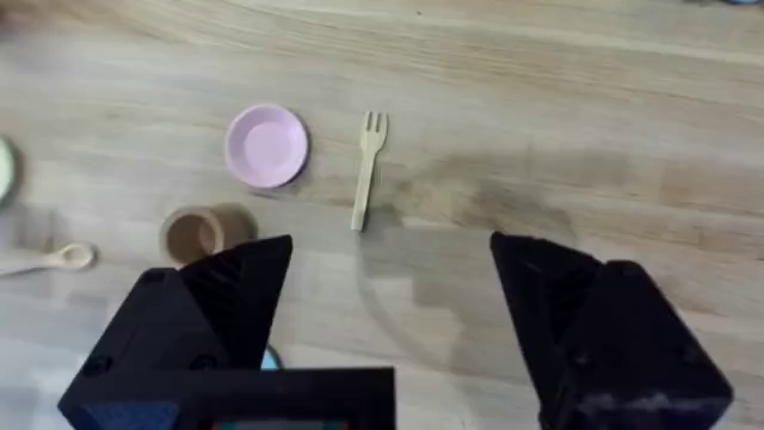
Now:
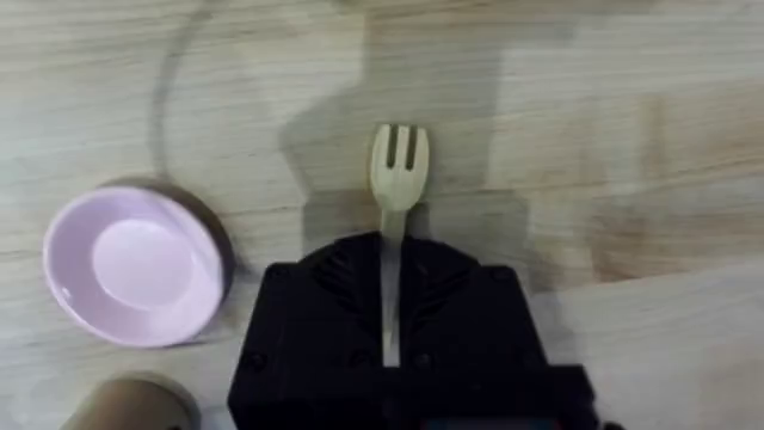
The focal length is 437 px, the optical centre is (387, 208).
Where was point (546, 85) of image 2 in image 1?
[479, 119]
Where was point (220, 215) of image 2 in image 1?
[314, 136]
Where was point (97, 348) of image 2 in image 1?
[224, 185]
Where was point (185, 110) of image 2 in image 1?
[317, 85]
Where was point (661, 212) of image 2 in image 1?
[526, 200]
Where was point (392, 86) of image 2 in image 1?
[409, 100]
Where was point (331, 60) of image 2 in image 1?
[386, 82]
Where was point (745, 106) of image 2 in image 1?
[574, 157]
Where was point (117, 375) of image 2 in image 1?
[226, 203]
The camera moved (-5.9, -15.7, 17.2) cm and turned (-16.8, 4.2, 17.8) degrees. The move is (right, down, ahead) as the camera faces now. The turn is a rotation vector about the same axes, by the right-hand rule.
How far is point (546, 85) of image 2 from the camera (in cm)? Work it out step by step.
Same point in image 1: (479, 119)
Lens distortion: small
Corrected for the turn = (479, 119) rotated by (16.8, -4.2, -17.8) degrees = (399, -46)
Disparity in x = 399 − 546 = -147 px
Pixels from centre = 399 − 387 = 12 px
Depth = (focal length × move right − pixels from centre × move ahead) / disparity = (437 × (-5.9) − 12 × 17.2) / (-147) = (-2578.3 − 206.4) / (-147) = -2784.7 / (-147) = 18.9 cm
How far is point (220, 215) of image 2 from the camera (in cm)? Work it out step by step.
Same point in image 1: (314, 136)
Lens distortion: small
Corrected for the turn = (314, 136) rotated by (16.8, -4.2, -17.8) degrees = (231, 28)
Disparity in y = 28 − 215 = -187 px
Pixels from centre = 28 − 208 = -180 px
Depth = (focal length × move down − pixels from centre × move ahead) / disparity = (437 × (-15.7) − (-180) × 17.2) / (-187) = (-6860.9 − (-3096)) / (-187) = -3764.9 / (-187) = 20.1 cm
